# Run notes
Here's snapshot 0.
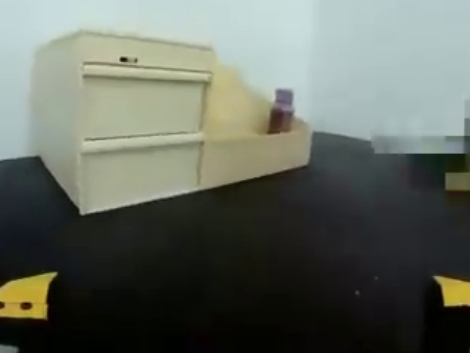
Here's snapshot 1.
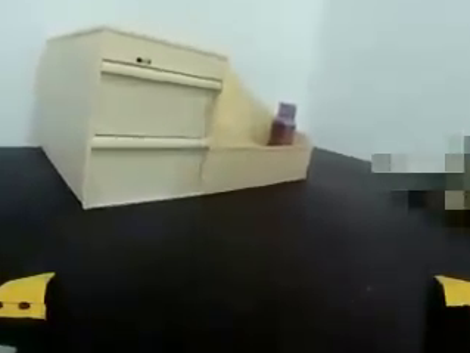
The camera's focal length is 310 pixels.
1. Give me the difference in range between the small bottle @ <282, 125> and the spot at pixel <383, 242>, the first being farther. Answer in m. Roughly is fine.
About 0.17 meters further away.
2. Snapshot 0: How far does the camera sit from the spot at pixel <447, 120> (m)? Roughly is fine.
The spot at pixel <447, 120> sits about 0.63 meters away.
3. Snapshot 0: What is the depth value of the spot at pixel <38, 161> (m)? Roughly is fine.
Its depth is about 0.35 meters.
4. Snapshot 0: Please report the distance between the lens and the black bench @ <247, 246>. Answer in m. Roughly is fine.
Roughly 0.23 meters from the viewpoint.
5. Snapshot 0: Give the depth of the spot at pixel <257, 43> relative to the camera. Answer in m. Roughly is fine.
It's about 0.64 meters away.
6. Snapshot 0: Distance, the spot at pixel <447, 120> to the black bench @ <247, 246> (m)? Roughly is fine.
About 0.67 meters.
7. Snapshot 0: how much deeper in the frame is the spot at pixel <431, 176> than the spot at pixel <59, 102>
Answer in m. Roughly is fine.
By about 0.22 meters.
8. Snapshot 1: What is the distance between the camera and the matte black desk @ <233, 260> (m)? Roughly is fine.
0.22 meters or so.
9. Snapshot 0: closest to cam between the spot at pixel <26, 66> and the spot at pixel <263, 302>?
The spot at pixel <263, 302>, it seems.
